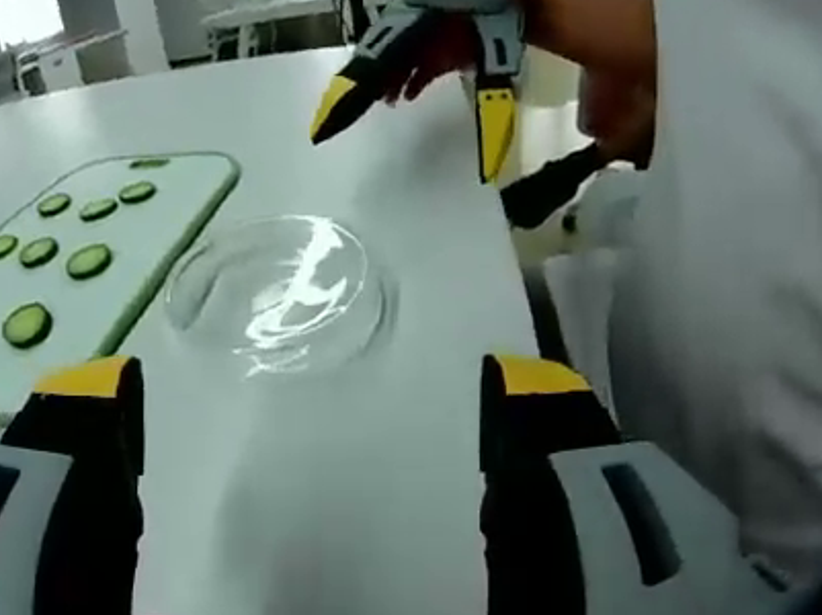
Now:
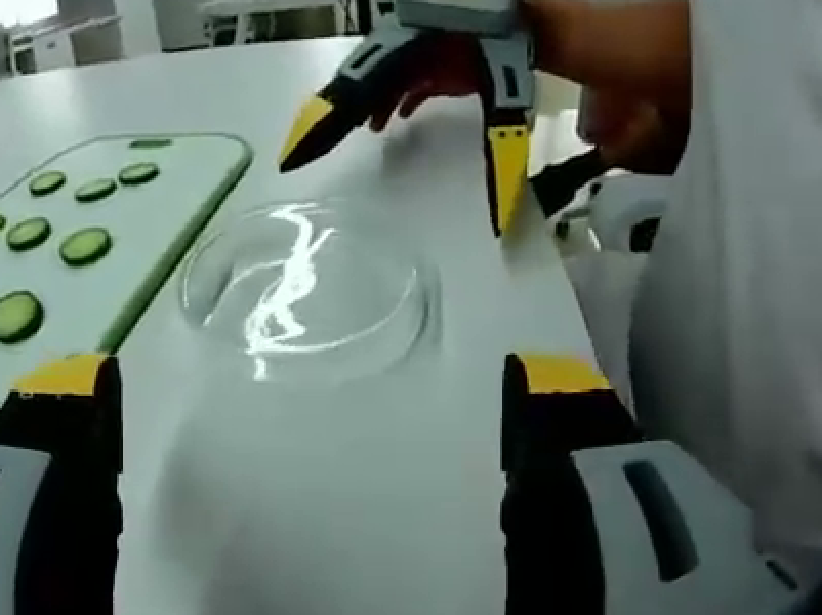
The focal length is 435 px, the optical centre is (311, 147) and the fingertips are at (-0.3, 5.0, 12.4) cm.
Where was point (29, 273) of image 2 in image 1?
[40, 287]
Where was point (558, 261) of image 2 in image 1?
[516, 261]
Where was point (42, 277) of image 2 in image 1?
[50, 290]
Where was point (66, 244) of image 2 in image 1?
[72, 260]
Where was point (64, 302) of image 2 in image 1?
[70, 311]
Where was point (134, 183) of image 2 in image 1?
[133, 201]
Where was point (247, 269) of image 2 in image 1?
[230, 276]
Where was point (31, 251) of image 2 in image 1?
[41, 267]
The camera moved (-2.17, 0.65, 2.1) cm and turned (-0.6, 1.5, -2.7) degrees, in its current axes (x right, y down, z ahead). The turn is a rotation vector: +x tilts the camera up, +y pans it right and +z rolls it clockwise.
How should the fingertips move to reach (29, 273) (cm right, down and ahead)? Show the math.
In image 1: (40, 287)
Lens distortion: too large to triangulate
Estimated depth ≈ 20.0 cm
Right of the camera ≈ -15.9 cm
Down from the camera ≈ 7.1 cm
From the fingertips = (right, down, depth) − fingertips = (-15.9, 7.1, 20.0) − (-0.3, 5.0, 12.4) = (-15.6, 2.1, 7.6) cm
Between the fingers? no
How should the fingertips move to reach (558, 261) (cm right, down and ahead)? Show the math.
In image 1: (516, 261)
Lens distortion: too large to triangulate
Estimated depth ≈ 17.9 cm
Right of the camera ≈ 11.9 cm
Down from the camera ≈ 5.5 cm
From the fingertips = (right, down, depth) − fingertips = (11.9, 5.5, 17.9) − (-0.3, 5.0, 12.4) = (12.2, 0.5, 5.5) cm
Between the fingers? no
